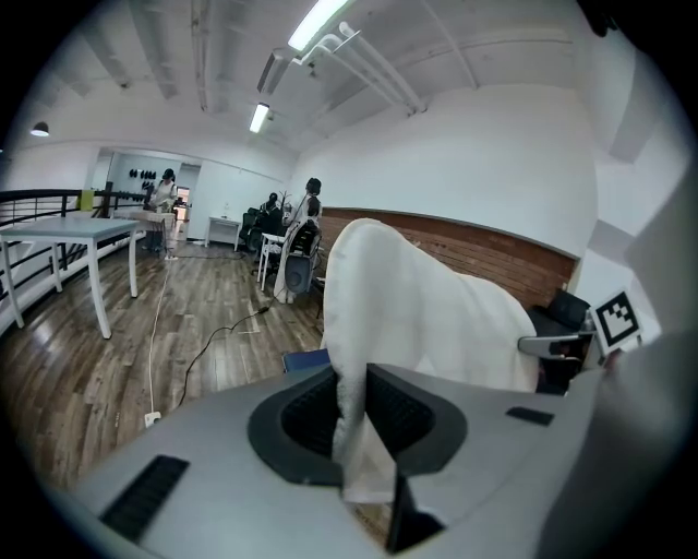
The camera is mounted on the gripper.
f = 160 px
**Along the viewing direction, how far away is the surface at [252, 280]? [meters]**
Looks like 2.370 m.

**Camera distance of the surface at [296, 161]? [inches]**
Roughly 154.2 in.

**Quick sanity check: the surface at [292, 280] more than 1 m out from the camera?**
Yep.

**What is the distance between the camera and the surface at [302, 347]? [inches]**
Roughly 53.5 in.

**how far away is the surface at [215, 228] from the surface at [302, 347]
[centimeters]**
approx 413.0 cm

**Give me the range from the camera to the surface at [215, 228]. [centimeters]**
Its depth is about 340.6 cm.

